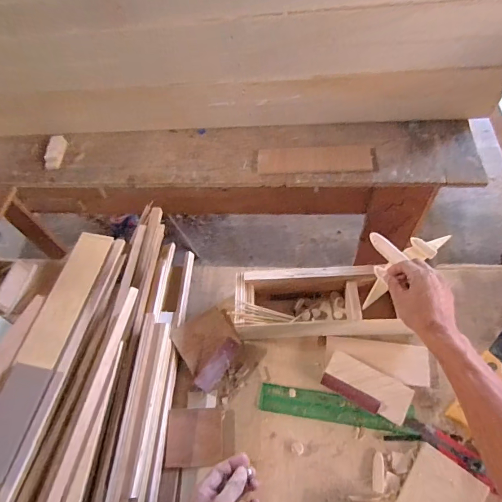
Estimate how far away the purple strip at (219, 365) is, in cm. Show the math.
Opposite edges: (235, 340), (197, 388)
Real size ≈ 10.6 cm
Size in the image = √((235 - 197)² + (388 - 340)²) = 61 px
Focal length ≈ 350 px
Depth = focal length × real size / size in the image = 350 × 10.6 / 61 = 60.8 cm
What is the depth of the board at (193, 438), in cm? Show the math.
Opposite edges: (192, 408), (192, 468)
Real size ≈ 9.6 cm
Size in the image = 468 - 408 = 60 px
Depth = focal length × real size / size in the image = 350 × 9.6 / 60 = 56.0 cm
